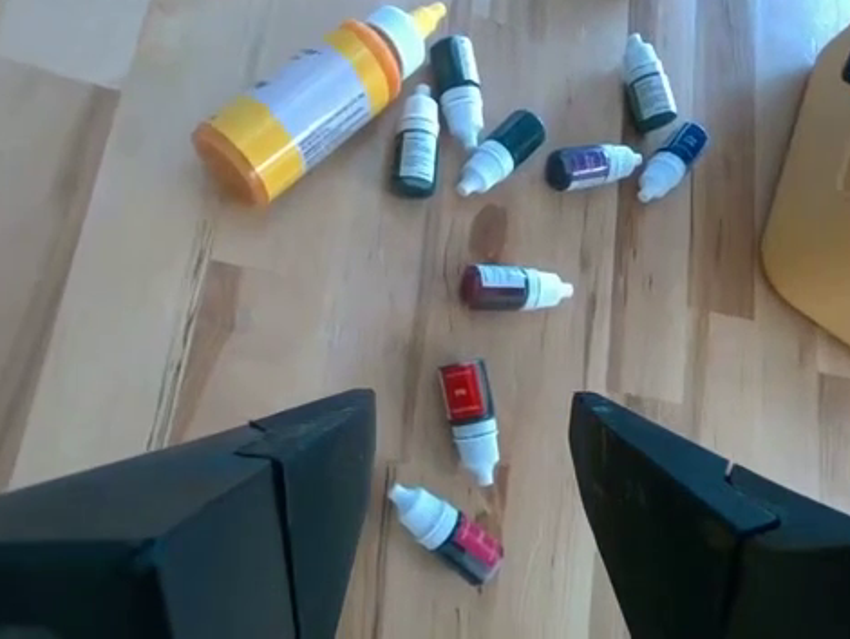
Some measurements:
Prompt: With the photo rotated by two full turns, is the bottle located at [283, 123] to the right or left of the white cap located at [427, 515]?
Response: left

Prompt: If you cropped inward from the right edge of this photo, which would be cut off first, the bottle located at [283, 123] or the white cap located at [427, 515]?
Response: the white cap

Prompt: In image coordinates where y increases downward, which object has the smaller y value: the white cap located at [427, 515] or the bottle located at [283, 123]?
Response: the bottle

